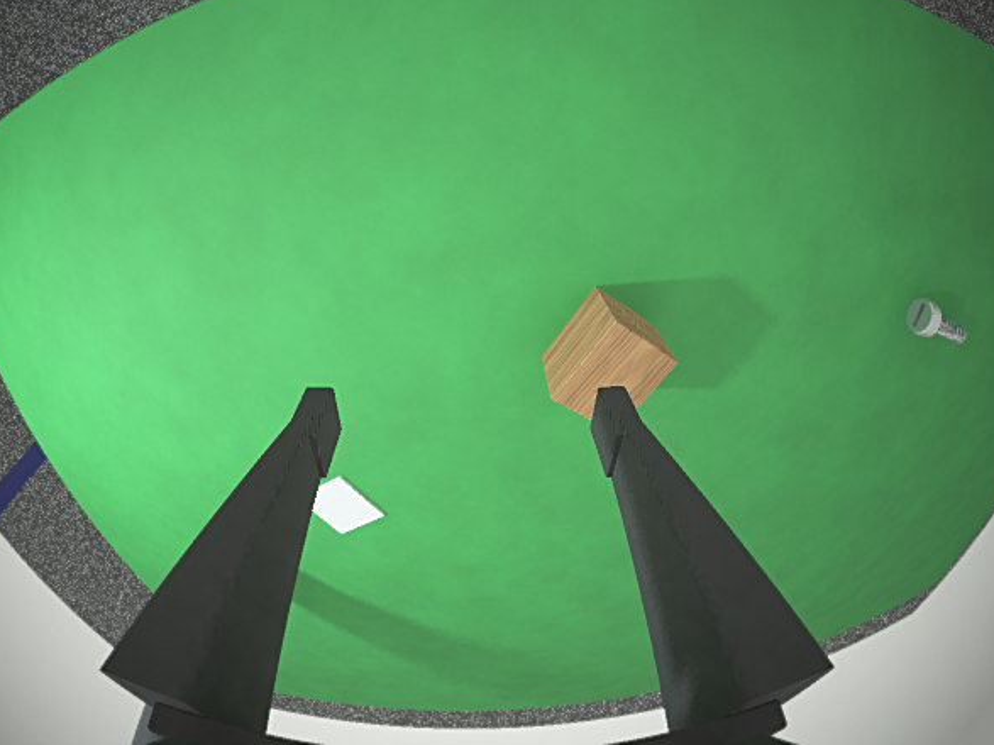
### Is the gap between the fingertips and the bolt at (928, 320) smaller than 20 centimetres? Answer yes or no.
No.

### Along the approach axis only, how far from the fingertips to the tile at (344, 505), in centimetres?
Approx. 13.4 centimetres.

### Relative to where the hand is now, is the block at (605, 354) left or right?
Right.

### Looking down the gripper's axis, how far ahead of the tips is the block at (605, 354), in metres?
Approx. 0.088 metres.

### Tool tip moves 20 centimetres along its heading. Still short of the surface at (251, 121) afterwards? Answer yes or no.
No.

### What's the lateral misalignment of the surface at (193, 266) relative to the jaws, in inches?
6.9 inches left.

